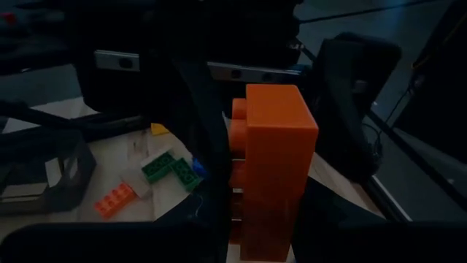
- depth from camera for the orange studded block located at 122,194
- I'd estimate 43.5 cm.
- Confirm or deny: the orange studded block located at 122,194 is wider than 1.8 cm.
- Yes.
